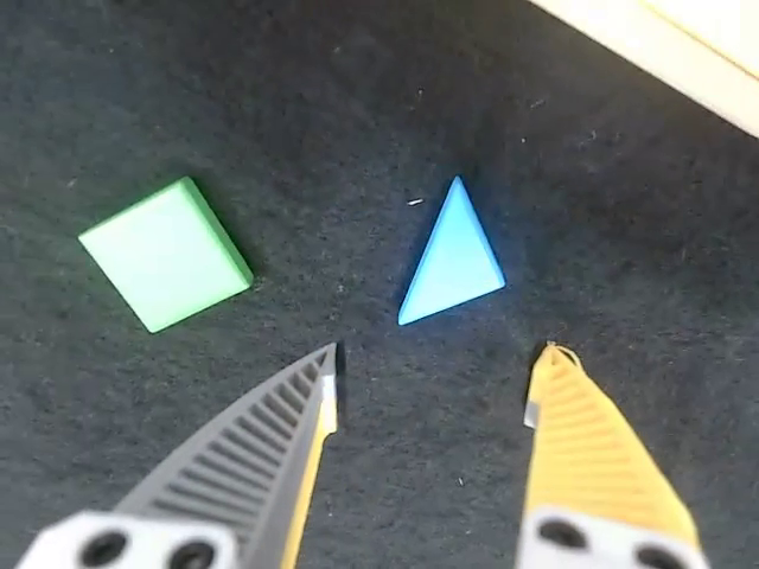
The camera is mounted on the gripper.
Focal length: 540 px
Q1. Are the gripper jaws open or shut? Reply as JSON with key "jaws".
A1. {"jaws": "open"}

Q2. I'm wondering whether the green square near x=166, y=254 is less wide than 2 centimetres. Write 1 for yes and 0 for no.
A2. 0

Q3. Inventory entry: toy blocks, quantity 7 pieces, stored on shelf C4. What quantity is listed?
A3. The listed quantity is 7 pieces.

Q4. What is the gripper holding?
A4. The gripper isn't holding anything.

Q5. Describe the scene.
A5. A green square block and a blue triangular block lie on a dark surface. Two ribbed gripper fingers, one grey and one orange-yellow, reach in from the bottom. A pale edge of something crosses the top right corner.

